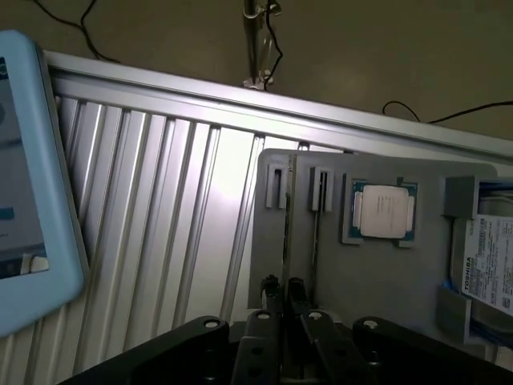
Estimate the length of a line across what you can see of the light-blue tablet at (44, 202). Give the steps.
Physical span ~ 19.6 cm
Opposite edges: (44, 58), (44, 314)
Span in pixels = 314 - 58 = 256 px
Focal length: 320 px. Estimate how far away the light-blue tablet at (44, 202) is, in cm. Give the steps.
Depth = focal length * physical span / span in pixels = 320 * 19.6 / 256 = 24.5 cm
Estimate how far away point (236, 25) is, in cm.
112.4
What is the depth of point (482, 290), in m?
0.212
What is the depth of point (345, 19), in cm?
112.4
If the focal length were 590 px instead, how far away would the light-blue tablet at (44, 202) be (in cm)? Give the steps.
Depth = focal length * physical span / span in pixels = 590 * 19.6 / 256 = 45.2 cm
